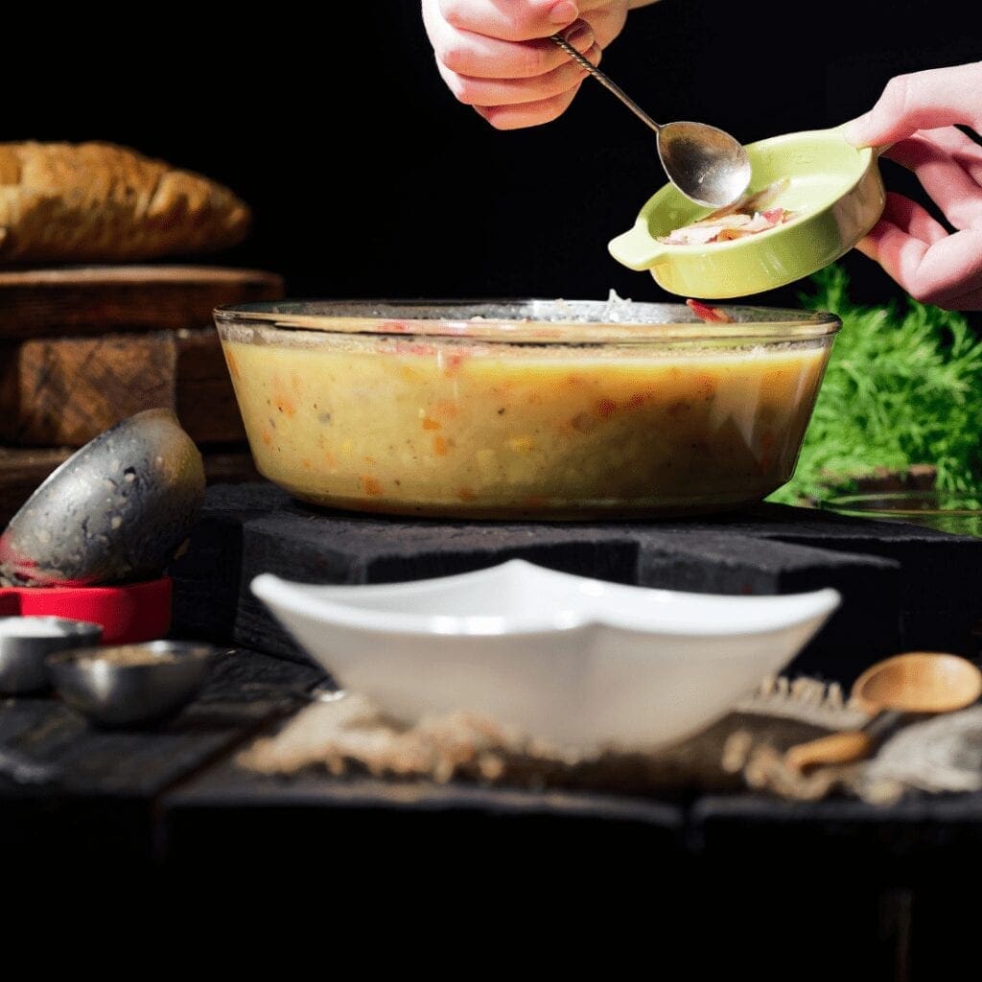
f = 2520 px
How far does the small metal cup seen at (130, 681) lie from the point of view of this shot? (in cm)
Depth: 87.9 cm.

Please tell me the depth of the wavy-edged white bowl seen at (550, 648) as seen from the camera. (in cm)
It's 82.2 cm away.

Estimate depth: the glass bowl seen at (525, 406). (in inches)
39.5 in.

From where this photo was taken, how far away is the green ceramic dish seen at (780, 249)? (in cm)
Close to 103.8 cm.

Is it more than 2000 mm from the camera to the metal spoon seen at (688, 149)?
no

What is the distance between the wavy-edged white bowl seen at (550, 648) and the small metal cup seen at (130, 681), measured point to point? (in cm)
~15.6 cm

